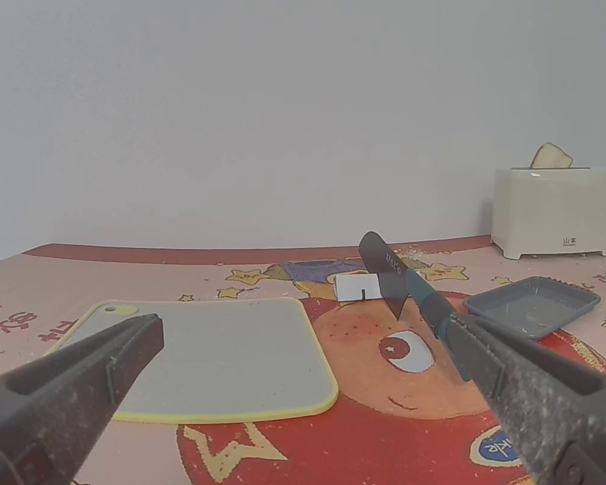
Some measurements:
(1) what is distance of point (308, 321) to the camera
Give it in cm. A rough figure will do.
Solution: 35 centimetres
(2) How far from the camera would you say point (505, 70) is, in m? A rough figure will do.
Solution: 0.60 metres
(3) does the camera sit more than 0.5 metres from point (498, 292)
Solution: no
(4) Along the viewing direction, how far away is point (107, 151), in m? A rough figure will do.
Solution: 0.57 metres
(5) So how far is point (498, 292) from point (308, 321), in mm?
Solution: 243 millimetres
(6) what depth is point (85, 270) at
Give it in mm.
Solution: 472 millimetres
